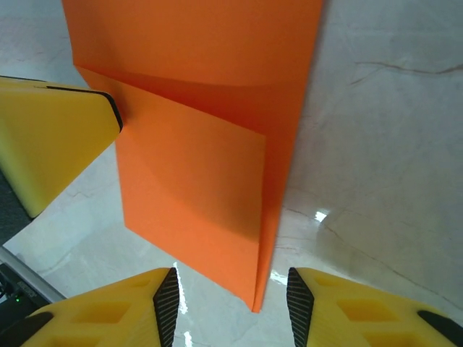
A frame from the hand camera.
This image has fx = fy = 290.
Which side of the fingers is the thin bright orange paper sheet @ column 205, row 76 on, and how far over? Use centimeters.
1.0 cm to the left
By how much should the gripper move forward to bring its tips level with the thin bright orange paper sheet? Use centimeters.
About 3.4 cm
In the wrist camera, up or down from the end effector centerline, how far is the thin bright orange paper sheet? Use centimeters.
6.0 cm up
